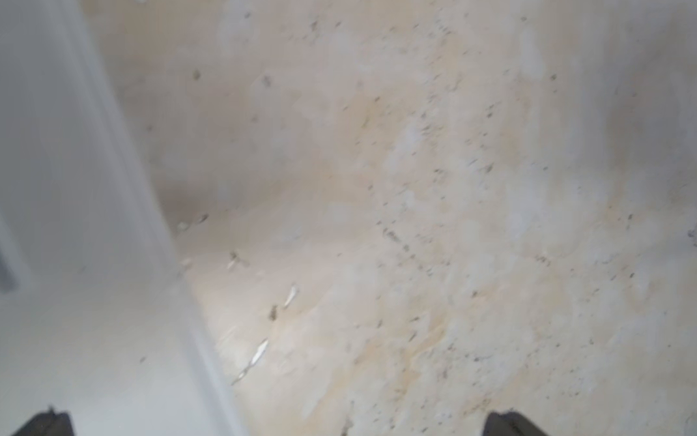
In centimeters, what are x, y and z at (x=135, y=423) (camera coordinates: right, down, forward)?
(-6.3, 5.7, 12.5)

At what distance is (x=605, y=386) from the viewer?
31.1cm

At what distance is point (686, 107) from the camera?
323mm

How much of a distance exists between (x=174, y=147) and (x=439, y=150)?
0.110 meters

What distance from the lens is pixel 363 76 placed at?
0.158m

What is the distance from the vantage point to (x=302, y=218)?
151 millimetres

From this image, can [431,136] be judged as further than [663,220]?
No

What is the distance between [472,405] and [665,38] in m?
0.231

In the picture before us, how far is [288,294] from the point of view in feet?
0.501

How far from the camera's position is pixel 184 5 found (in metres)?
0.113

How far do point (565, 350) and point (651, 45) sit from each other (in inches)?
6.72

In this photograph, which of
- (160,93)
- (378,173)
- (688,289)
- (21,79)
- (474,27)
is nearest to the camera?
(21,79)

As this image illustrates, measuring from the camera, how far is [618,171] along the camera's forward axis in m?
0.281

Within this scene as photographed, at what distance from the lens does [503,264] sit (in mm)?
227

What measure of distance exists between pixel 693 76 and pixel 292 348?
31.6cm

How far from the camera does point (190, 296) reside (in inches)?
5.11

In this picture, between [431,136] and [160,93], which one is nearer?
[160,93]

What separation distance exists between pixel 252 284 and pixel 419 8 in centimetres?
11.5

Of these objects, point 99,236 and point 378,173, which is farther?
point 378,173

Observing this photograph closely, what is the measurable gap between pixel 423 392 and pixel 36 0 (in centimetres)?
19.5

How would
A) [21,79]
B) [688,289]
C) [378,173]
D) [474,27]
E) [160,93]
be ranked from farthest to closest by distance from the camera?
1. [688,289]
2. [474,27]
3. [378,173]
4. [160,93]
5. [21,79]

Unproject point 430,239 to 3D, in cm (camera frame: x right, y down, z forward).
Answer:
(3.2, 0.8, 19.3)

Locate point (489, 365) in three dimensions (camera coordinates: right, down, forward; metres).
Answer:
(0.064, 0.065, 0.233)
